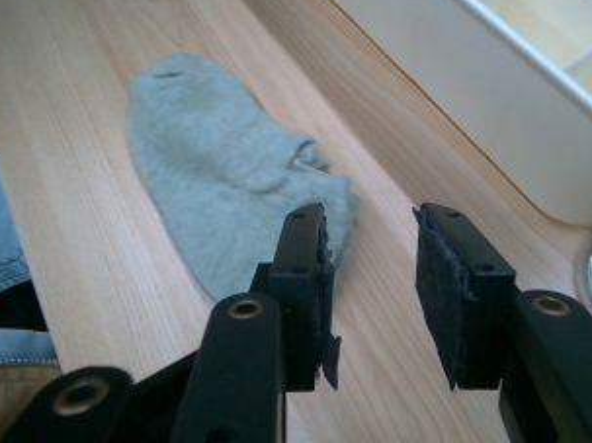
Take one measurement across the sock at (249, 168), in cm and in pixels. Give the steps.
Physical span ≈ 8.4 cm
Edges: (160, 213), (312, 137)
Apparent span = √((312 − 160)² + (213 − 137)²) = 170 px
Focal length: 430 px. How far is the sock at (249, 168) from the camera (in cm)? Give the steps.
Distance = focal length × physical span / apparent span = 430 × 8.4 / 170 = 21.2 cm
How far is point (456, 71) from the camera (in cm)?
18.1
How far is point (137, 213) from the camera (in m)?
0.217
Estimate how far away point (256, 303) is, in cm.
7.1
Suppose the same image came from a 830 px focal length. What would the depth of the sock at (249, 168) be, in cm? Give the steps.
Distance = focal length × physical span / apparent span = 830 × 8.4 / 170 = 41.0 cm
